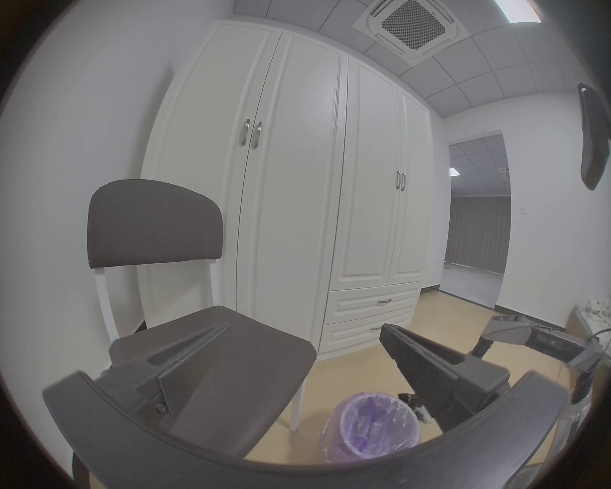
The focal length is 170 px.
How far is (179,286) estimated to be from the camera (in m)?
0.511

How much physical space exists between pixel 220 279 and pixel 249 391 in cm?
43.3

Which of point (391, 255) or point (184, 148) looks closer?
point (184, 148)

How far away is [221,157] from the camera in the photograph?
507 mm

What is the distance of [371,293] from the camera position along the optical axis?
0.841 metres

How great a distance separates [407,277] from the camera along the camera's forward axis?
0.947 meters

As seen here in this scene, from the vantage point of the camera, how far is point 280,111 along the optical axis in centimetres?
54.9

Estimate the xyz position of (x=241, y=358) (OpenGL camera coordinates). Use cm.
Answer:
(-13.3, -23.8, -28.9)

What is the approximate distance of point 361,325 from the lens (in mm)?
855

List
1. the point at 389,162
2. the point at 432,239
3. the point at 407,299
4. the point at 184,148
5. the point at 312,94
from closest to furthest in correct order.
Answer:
the point at 184,148
the point at 312,94
the point at 389,162
the point at 407,299
the point at 432,239

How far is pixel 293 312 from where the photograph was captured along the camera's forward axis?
2.276 feet

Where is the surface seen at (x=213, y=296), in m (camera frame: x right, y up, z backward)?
(-0.312, -0.178, -0.506)

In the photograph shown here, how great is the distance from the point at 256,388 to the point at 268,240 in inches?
18.75

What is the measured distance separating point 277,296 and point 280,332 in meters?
0.254

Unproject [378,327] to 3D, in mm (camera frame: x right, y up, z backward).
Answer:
(457, -512, -909)

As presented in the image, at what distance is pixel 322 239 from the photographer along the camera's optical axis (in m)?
0.693

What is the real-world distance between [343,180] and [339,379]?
96.4 cm

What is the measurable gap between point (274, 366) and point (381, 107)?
1.219 m

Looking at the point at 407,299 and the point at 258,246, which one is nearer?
the point at 258,246

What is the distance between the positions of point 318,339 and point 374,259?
49.9cm

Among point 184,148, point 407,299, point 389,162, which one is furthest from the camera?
point 407,299

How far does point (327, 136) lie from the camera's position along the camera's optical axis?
634mm

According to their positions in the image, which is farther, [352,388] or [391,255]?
[391,255]
